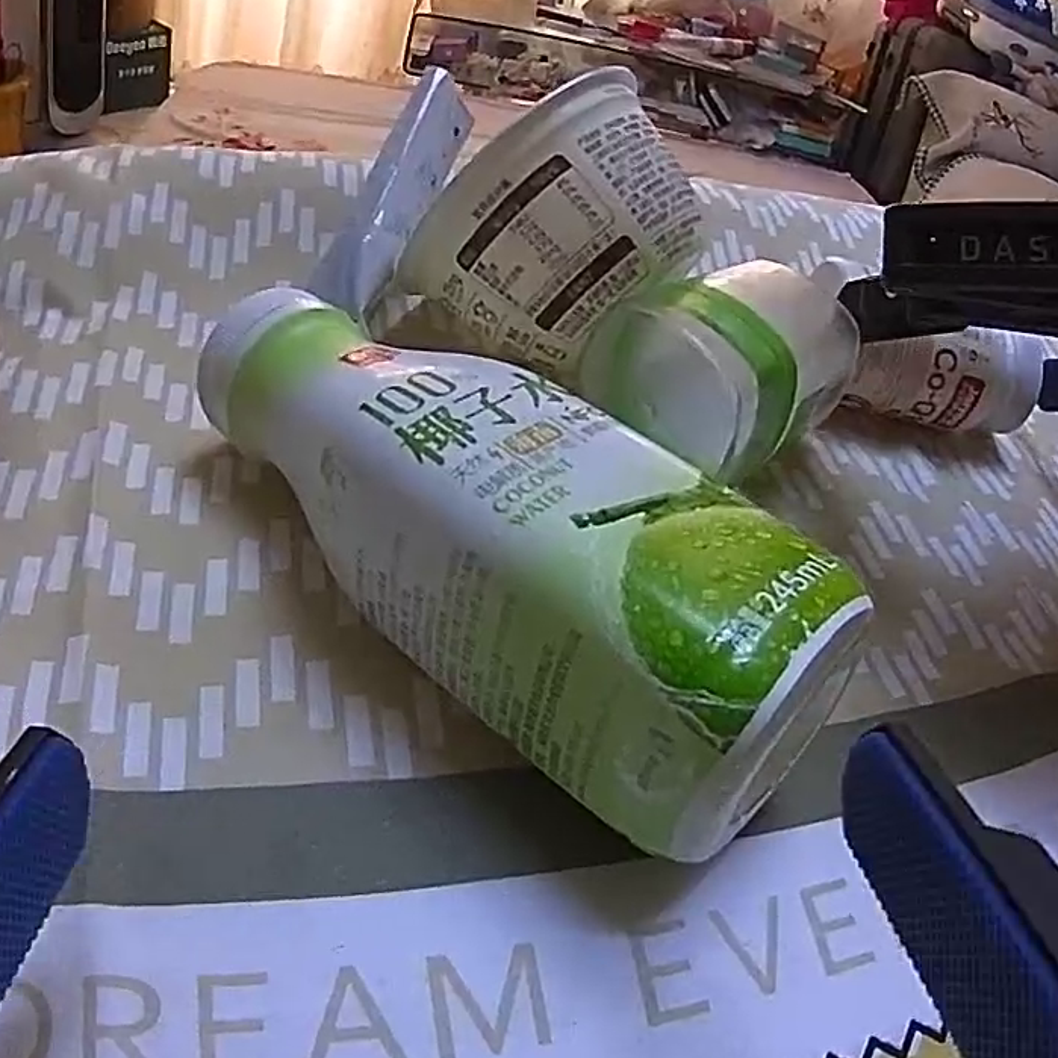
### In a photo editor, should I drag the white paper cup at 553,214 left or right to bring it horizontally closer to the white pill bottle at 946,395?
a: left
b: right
b

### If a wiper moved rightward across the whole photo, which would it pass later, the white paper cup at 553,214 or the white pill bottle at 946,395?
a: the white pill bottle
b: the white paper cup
a

